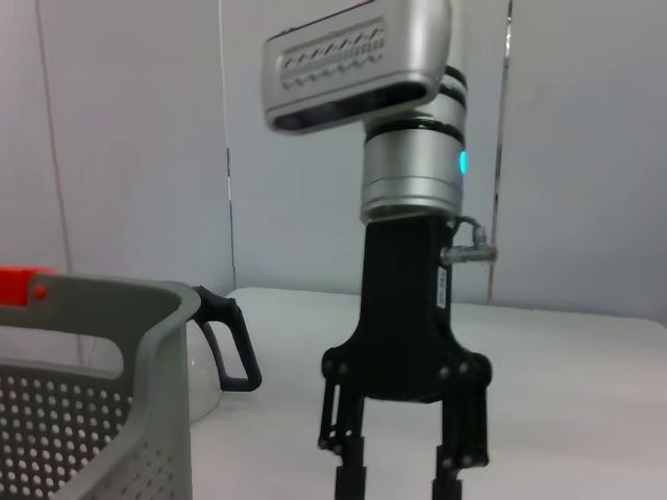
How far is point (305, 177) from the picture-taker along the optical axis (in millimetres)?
914

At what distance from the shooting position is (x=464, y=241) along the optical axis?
872 millimetres

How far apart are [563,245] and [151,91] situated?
551 mm

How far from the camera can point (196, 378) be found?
59.7 cm

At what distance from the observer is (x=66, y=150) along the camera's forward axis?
1.907ft

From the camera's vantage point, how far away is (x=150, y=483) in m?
0.304

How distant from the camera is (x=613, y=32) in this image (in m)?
0.763

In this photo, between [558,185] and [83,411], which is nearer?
[83,411]

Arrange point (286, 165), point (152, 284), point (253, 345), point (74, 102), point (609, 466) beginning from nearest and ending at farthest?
point (152, 284), point (609, 466), point (74, 102), point (253, 345), point (286, 165)

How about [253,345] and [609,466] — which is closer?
[609,466]

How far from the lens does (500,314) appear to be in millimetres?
842

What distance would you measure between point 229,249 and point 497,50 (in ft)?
1.544

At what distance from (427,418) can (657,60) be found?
51.6cm

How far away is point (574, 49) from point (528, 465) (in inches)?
20.30

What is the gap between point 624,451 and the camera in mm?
525

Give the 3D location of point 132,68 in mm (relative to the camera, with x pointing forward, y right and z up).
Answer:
(679, -205, 198)

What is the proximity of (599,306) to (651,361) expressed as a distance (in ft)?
0.531

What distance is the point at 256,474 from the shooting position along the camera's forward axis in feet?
1.651

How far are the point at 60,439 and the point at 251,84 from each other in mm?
605

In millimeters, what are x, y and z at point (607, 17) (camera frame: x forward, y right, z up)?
(761, 333, 282)

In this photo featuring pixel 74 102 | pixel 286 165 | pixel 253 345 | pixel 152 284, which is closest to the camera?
pixel 152 284

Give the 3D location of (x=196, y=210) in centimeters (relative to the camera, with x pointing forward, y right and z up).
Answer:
(84.7, -17.3, 5.8)

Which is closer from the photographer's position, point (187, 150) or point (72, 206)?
point (72, 206)
